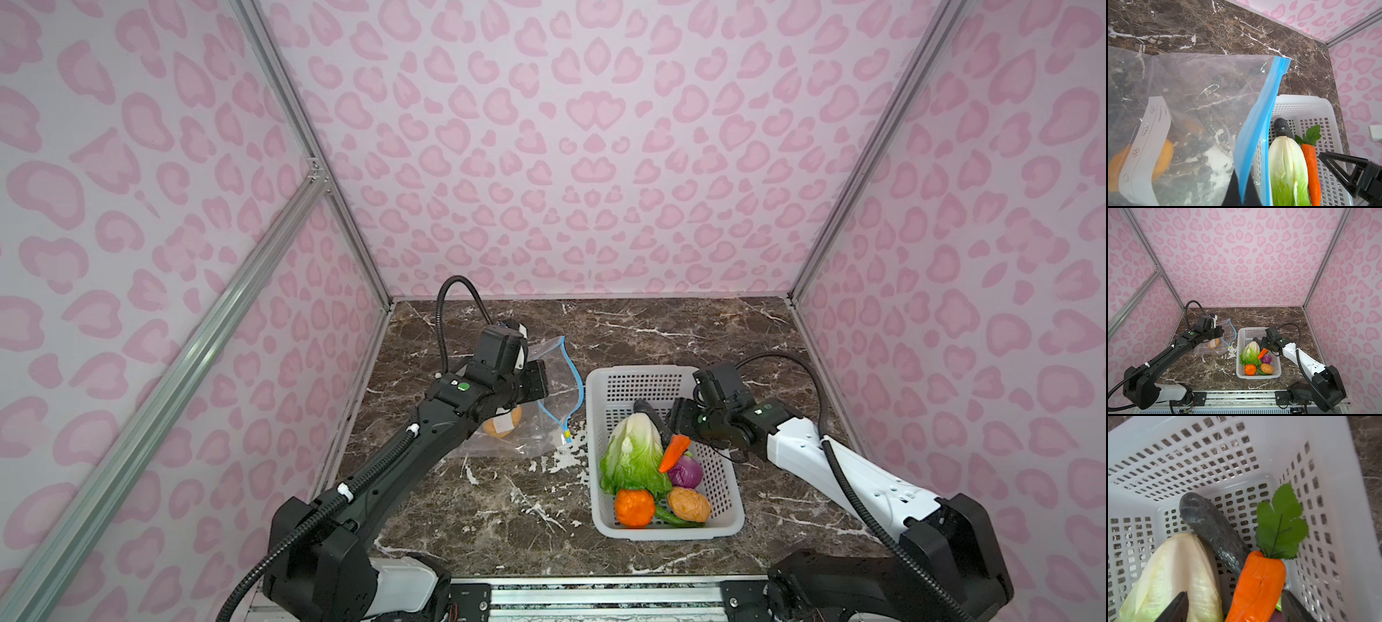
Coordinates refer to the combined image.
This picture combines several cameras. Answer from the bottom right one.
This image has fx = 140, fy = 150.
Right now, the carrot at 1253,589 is 0.03 meters from the gripper tips.
